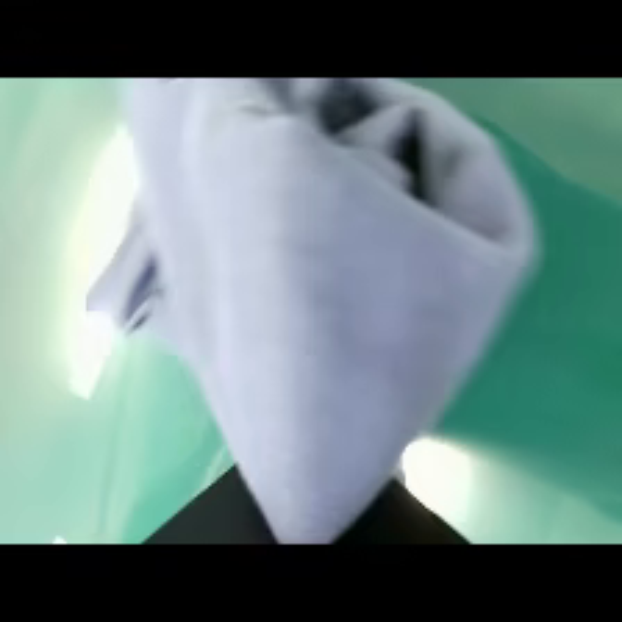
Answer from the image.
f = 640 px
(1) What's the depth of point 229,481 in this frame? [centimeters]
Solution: 12.8 centimeters
